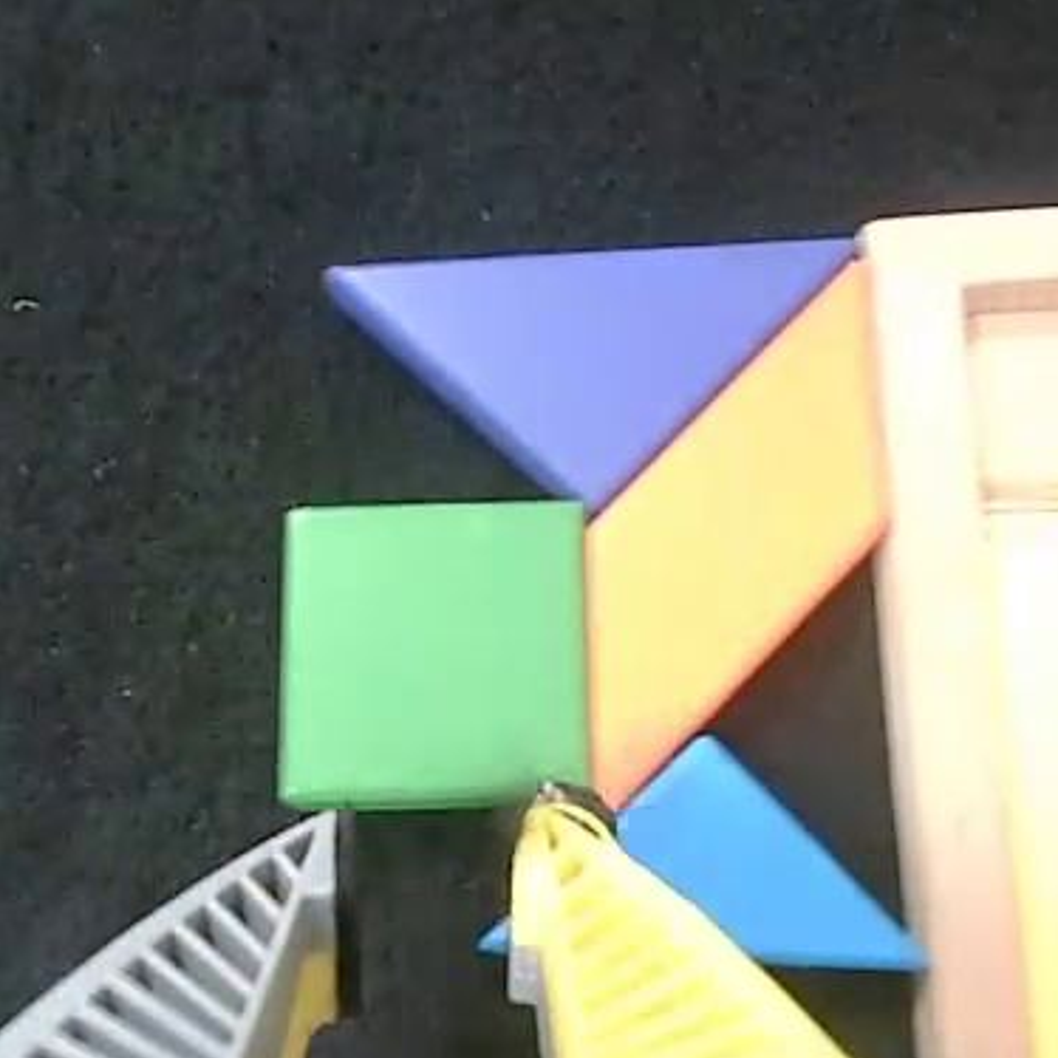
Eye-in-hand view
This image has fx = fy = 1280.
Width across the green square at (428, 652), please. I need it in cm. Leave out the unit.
3.4
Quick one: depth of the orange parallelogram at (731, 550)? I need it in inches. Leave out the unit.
5.8
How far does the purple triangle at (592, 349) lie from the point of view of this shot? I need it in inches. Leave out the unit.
6.1
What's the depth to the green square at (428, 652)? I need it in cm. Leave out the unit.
14.6
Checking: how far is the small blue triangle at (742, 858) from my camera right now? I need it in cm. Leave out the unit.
14.2
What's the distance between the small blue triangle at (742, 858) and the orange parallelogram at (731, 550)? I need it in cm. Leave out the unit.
3.5
